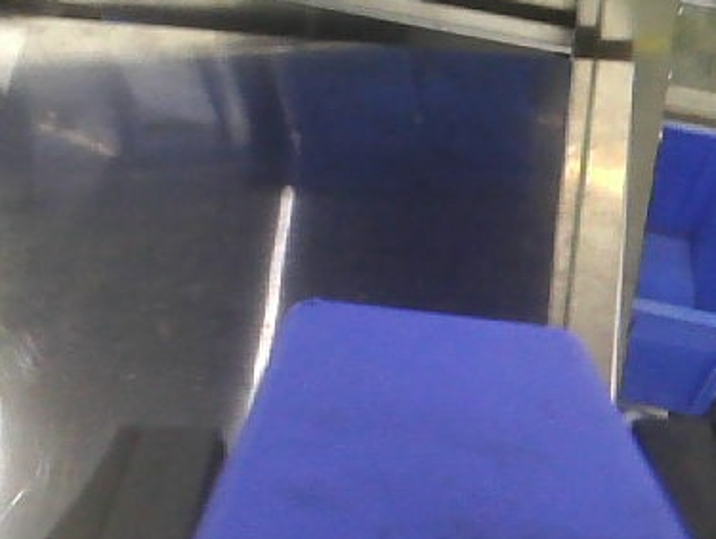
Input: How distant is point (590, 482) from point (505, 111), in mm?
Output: Roughly 492mm in a straight line.
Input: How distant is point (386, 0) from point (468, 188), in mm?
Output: Roughly 194mm in a straight line.
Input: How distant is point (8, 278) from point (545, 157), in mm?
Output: Roughly 289mm in a straight line.
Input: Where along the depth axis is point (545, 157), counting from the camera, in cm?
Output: 52.5cm, roughly.
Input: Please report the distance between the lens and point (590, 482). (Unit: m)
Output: About 0.086m.
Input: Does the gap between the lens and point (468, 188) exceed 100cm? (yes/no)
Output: no
